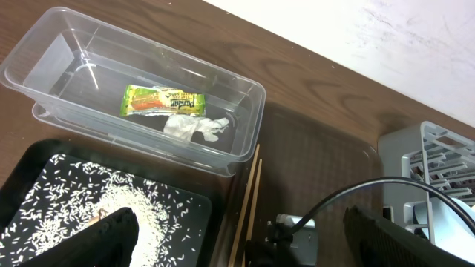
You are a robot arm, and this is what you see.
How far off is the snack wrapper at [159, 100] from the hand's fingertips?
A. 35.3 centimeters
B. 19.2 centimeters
A
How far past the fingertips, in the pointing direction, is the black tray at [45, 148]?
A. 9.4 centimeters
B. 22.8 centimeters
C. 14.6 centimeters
B
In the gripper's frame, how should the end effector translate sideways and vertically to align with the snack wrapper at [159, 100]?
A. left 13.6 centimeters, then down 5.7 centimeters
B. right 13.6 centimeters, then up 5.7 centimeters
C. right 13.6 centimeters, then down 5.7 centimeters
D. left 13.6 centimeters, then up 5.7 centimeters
A
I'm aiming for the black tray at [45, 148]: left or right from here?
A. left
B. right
A
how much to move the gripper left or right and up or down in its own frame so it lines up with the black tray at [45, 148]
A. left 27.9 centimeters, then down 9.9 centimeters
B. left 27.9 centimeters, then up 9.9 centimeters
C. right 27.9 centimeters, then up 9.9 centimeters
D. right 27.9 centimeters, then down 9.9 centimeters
A
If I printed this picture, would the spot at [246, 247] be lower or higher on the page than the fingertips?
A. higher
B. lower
B
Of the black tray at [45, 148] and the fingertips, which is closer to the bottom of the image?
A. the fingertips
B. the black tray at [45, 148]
A
